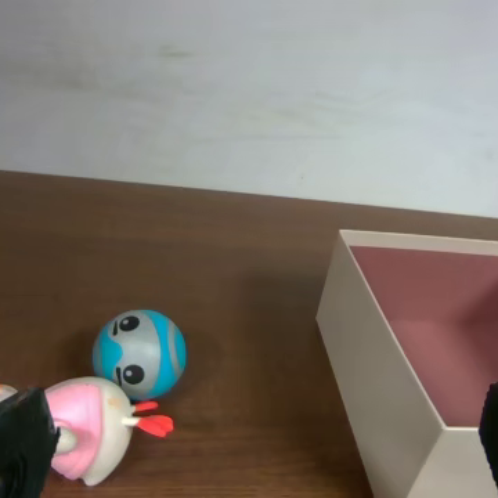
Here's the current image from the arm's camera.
Relative to the gripper, which way, right or left in the camera view, is the pink-white duck toy at (85, 425)'s sideways misalignment?
Left

To keep clear of the blue ball toy at (140, 350), which way should the gripper head, right or left, from the camera's view?
Right

